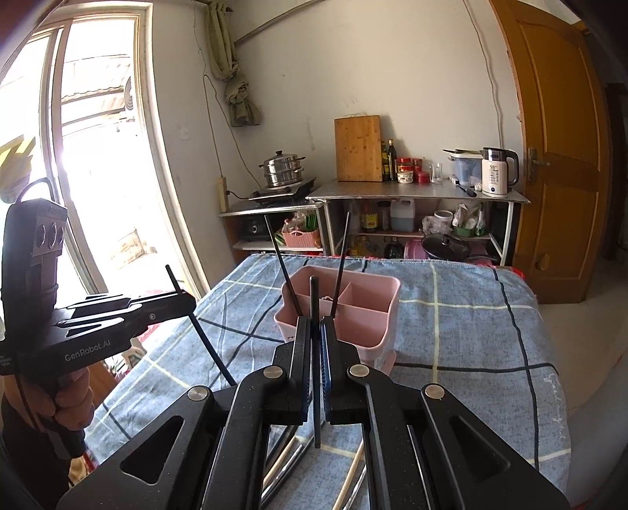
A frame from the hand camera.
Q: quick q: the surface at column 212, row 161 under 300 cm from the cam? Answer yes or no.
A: yes
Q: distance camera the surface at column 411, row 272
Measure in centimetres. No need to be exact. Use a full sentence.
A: Seen from the camera, the surface at column 411, row 272 lies at a depth of 52 cm.
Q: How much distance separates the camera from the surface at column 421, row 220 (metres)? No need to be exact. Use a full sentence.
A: From where the picture was taken, the surface at column 421, row 220 is about 1.45 m away.
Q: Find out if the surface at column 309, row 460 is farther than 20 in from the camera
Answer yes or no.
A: no
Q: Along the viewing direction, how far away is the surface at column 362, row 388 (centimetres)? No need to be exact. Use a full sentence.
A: The z-distance from the camera to the surface at column 362, row 388 is 7 cm.
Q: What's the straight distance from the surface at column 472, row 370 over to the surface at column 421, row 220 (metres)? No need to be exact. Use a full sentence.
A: Between the surface at column 472, row 370 and the surface at column 421, row 220, the distance is 1.34 m.
